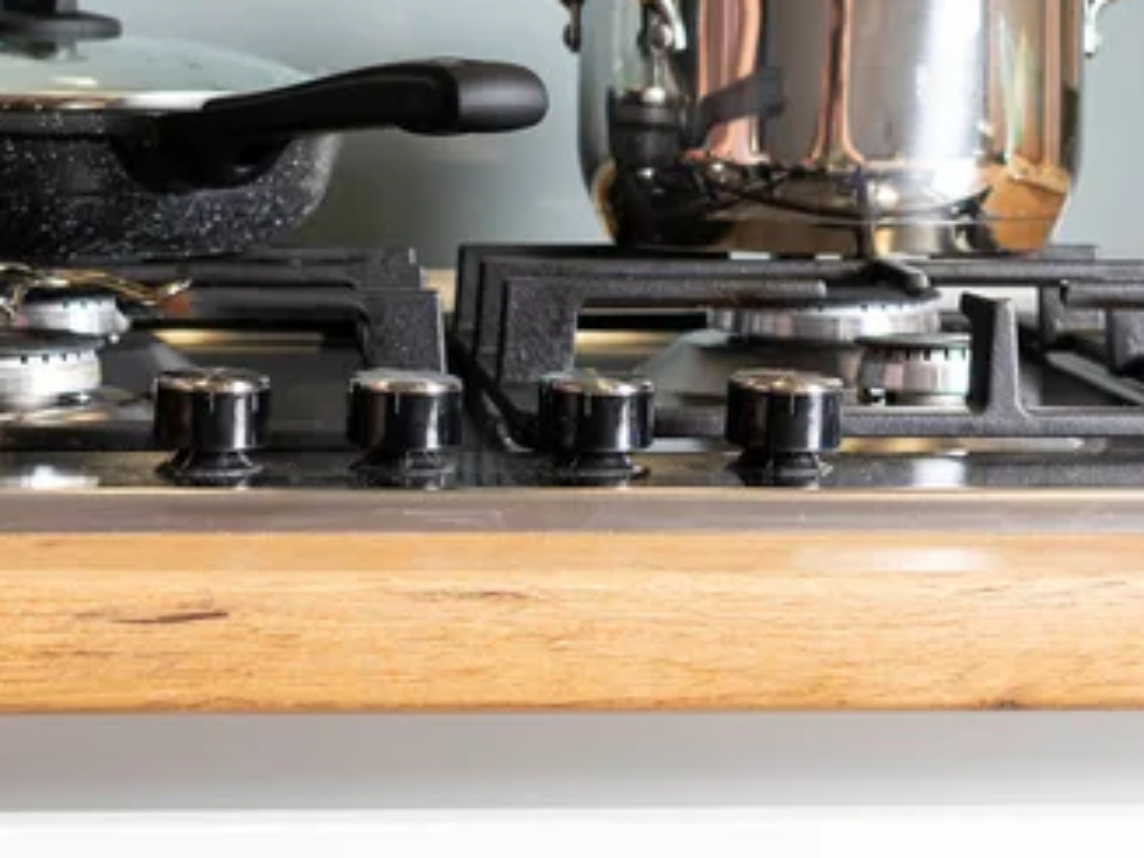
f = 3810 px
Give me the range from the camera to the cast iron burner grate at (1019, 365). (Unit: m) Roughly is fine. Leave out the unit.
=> 1.35
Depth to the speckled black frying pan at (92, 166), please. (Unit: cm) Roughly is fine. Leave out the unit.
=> 126
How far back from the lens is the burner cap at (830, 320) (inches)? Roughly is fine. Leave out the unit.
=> 52
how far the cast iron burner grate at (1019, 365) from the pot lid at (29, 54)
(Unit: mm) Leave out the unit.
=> 364
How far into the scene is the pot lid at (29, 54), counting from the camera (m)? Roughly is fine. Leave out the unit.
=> 1.31
